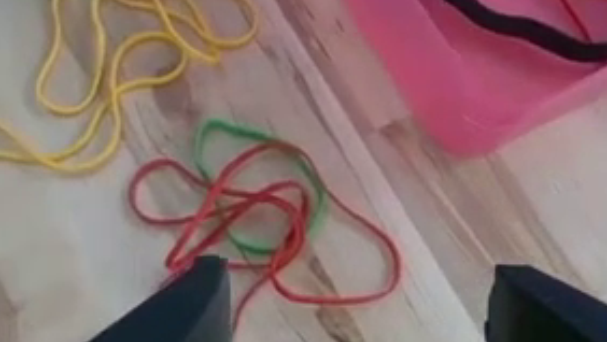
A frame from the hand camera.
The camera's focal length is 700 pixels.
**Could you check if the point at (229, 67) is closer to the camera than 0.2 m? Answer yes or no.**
no

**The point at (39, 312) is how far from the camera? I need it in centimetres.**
27.5 cm from the camera.

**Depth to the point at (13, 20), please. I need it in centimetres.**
32.2 cm from the camera.

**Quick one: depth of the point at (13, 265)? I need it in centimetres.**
Roughly 28.1 cm.

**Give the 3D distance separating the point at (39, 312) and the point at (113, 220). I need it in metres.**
I'd say 0.046 m.

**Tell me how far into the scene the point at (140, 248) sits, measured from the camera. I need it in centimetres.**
I'd say 28.8 cm.

